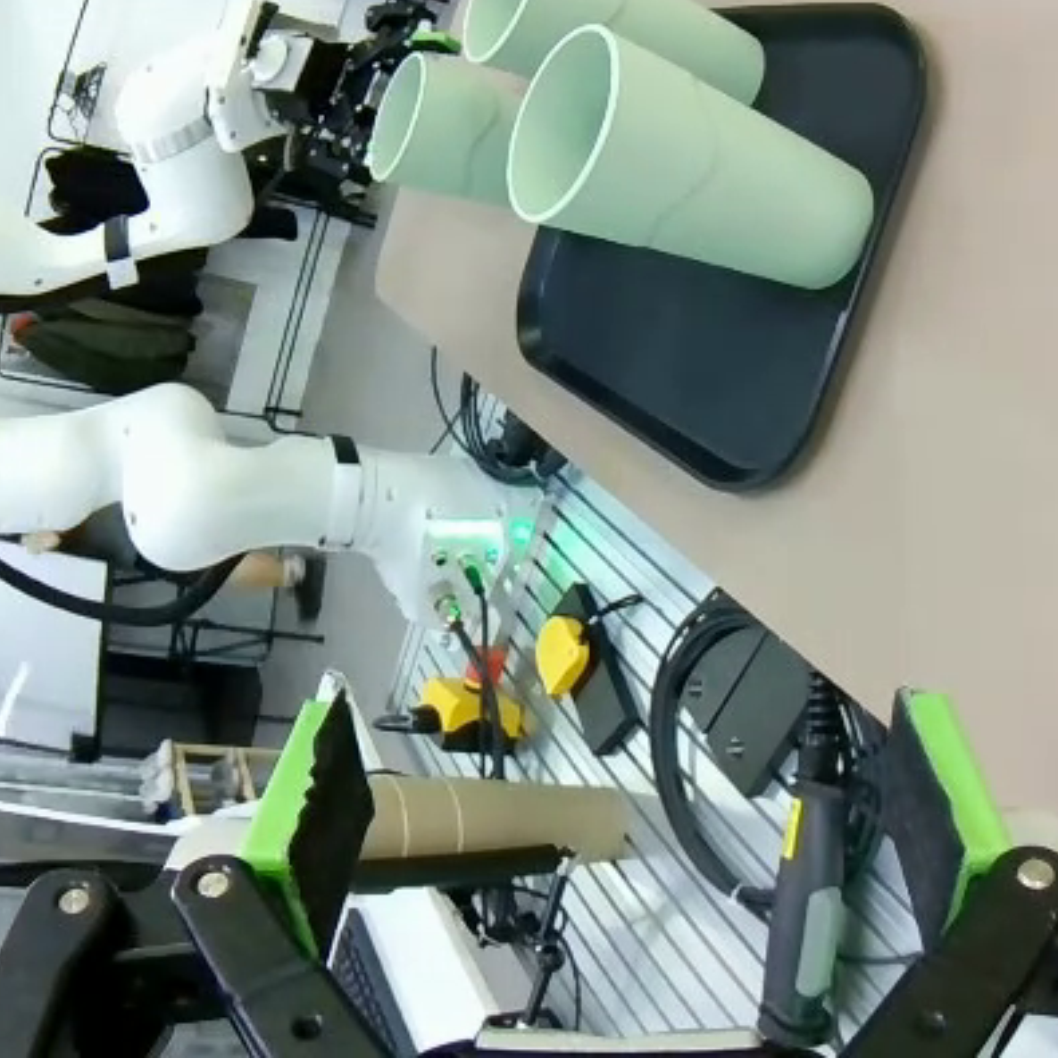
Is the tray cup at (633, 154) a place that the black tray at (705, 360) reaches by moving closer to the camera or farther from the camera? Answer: closer
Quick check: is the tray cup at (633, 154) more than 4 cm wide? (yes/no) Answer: Yes
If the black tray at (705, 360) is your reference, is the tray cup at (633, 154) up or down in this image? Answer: up
